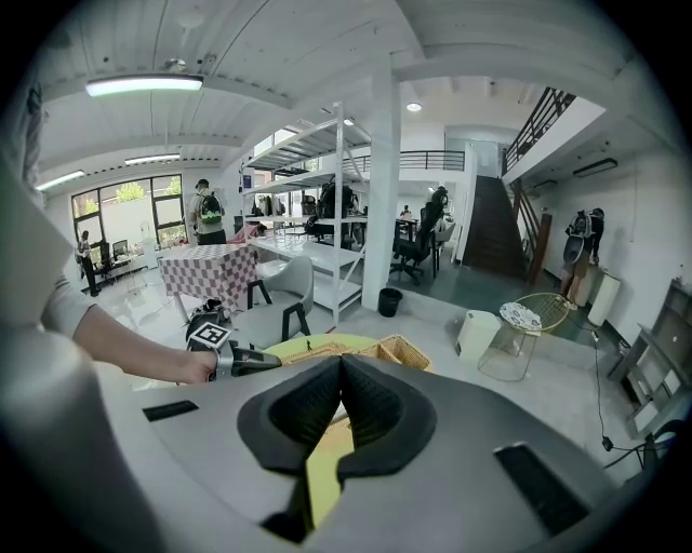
Prompt: Work out how far the box at (402, 349) is from the camera's viewpoint. [meters]
Response: It's roughly 0.40 meters from the lens.

Prompt: Is the spot at (269, 188) at less than 3.6 meters from the camera?
Response: Yes.

